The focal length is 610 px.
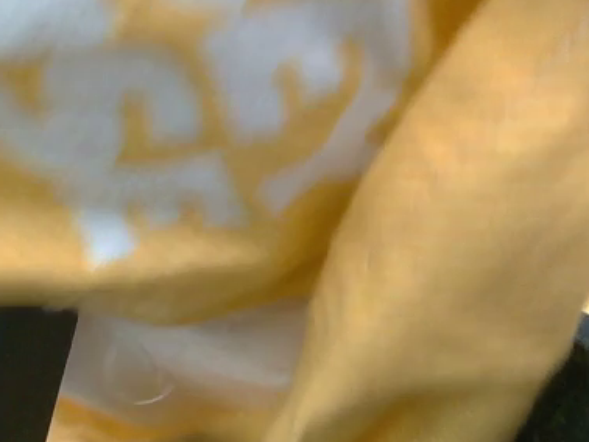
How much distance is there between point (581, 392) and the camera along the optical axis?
0.285 ft

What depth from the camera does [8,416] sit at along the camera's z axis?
10.9 cm

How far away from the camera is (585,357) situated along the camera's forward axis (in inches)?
3.44

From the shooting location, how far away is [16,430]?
0.112m

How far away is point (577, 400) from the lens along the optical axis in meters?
0.088
